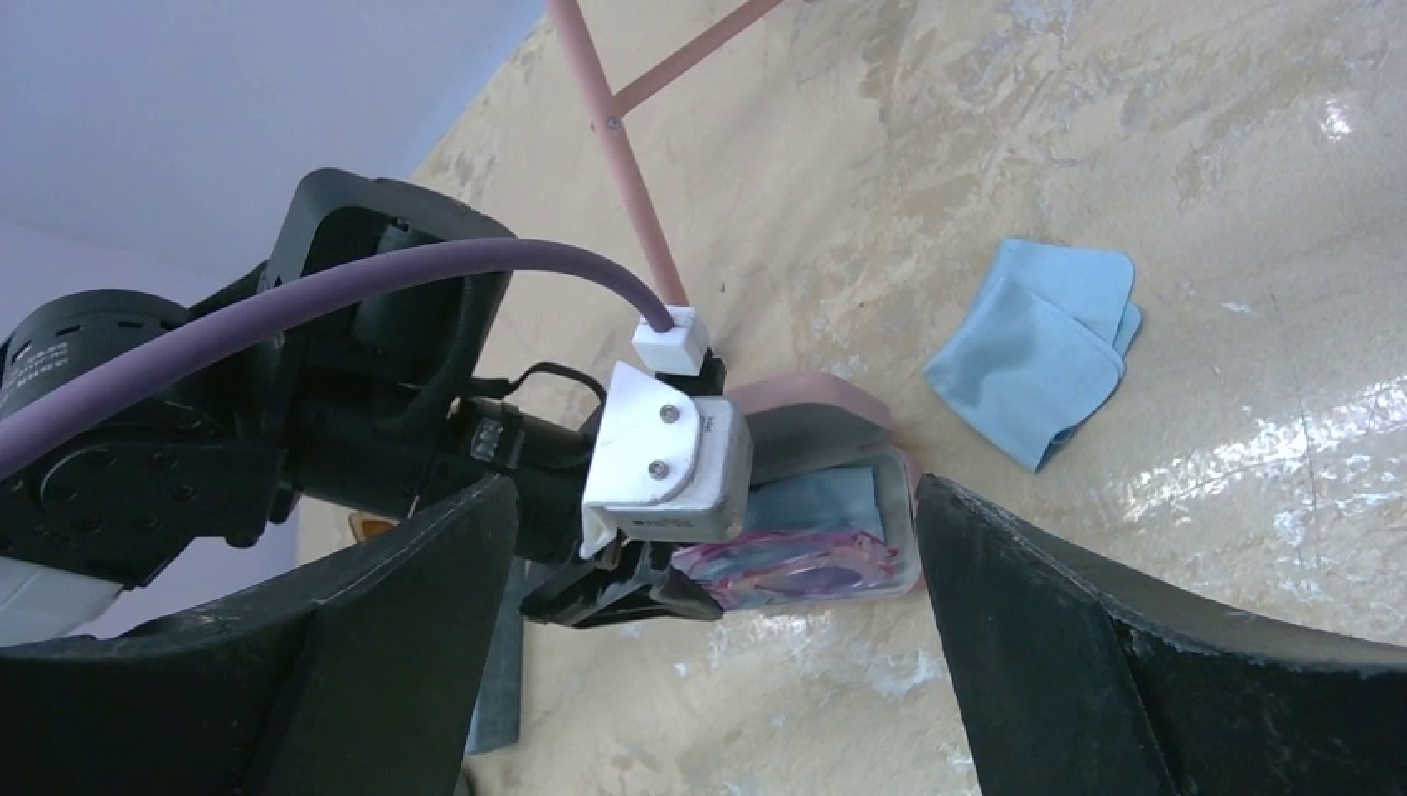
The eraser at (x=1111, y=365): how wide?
Not in frame.

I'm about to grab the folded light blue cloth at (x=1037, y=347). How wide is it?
65 millimetres.

